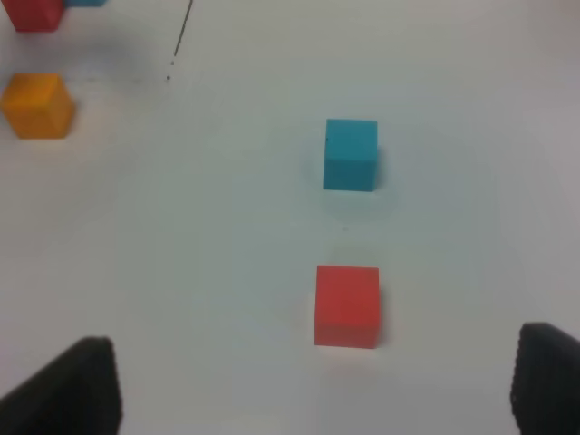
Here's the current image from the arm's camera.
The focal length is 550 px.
Question: Out of the orange block near x=37, y=103 and the cyan cube near x=351, y=151, which is farther from where the gripper's fingertips are?
Answer: The orange block

Question: which way does the red matte cube near x=347, y=312 move in the image to get to the orange block near x=37, y=103, up or down?
Answer: Up

Question: Given that the red matte cube near x=347, y=312 won't move, must the orange block near x=37, y=103 go left or right to reach it?
Answer: Right

